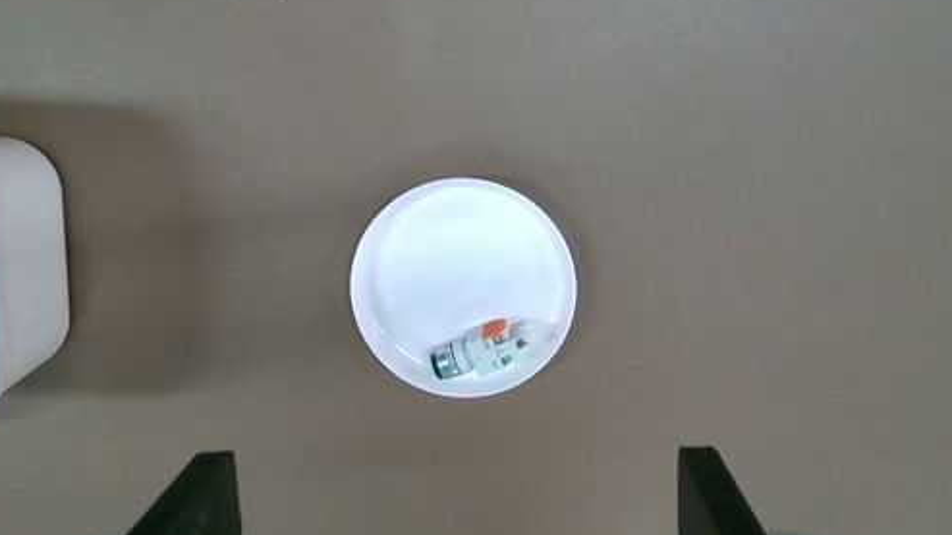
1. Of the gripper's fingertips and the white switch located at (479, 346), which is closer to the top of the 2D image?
the white switch located at (479, 346)
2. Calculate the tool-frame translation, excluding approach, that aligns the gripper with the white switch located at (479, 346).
left 0.3 inches / down 4.5 inches
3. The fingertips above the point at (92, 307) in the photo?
no
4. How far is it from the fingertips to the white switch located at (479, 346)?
17.3 inches
